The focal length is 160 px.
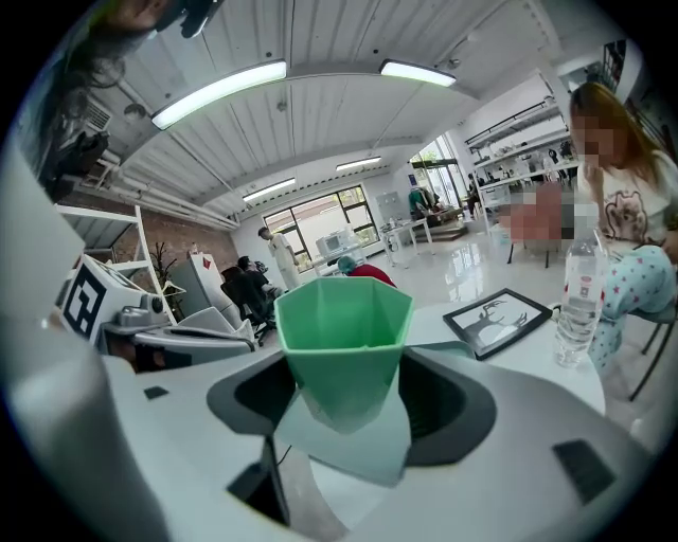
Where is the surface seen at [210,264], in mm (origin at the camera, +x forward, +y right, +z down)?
(1915, -1917, -75)

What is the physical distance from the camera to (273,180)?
10.680 ft

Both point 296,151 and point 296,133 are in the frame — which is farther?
point 296,151

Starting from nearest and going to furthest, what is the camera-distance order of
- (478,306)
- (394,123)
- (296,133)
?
(478,306) → (296,133) → (394,123)

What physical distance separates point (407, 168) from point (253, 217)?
511.5 centimetres

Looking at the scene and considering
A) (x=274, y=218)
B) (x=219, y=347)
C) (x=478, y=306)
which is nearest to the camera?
(x=219, y=347)

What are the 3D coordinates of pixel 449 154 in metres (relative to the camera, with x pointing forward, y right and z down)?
(3.883, 3.369, -3.674)

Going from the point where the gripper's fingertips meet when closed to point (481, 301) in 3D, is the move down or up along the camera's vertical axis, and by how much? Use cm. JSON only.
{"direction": "down", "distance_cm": 2.8}

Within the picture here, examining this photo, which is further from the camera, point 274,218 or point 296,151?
point 274,218

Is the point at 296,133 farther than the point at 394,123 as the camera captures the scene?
No

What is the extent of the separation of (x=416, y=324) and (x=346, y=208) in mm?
4597

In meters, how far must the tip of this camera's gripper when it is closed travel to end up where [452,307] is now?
0.398

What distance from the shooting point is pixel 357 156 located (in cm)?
353.2

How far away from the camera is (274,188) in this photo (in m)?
2.961

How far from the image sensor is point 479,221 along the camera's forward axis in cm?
294.2

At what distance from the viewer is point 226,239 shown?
3.805 metres

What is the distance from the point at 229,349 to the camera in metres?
0.107

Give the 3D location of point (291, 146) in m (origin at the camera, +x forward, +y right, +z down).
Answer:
(2.385, -0.928, -2.203)

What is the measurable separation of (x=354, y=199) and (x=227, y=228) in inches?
147.07

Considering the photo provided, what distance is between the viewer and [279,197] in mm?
4195

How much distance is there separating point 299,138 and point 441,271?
3154 mm

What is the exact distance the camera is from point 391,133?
2.881 metres

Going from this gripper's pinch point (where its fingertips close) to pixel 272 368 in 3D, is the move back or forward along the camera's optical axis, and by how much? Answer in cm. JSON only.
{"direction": "back", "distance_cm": 4.1}

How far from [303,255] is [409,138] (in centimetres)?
425.3

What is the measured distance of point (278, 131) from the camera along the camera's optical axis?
1.880 m

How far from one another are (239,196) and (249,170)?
0.777 m

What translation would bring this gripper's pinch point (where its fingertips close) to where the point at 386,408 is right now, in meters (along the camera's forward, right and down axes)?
(0.102, 0.076, 0.174)
